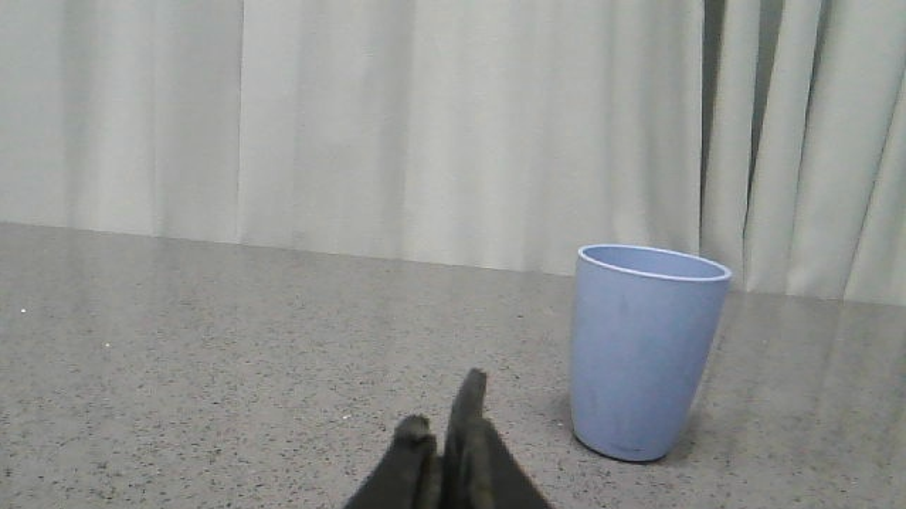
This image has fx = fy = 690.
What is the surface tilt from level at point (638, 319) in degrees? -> 84
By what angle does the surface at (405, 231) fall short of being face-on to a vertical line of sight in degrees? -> 88
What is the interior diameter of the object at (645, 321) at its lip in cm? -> 7
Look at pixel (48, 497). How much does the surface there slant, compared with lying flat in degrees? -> 0
